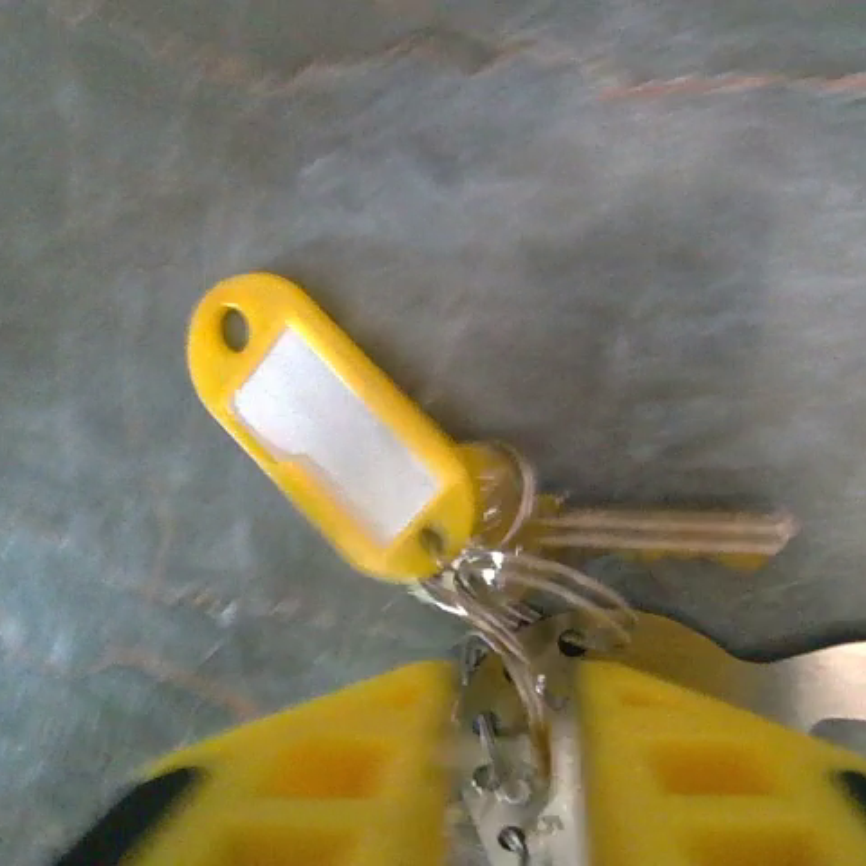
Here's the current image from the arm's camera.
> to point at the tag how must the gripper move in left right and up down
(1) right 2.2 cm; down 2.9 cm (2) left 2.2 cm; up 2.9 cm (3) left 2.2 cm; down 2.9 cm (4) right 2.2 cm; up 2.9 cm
(2)
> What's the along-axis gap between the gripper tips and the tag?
1.4 cm
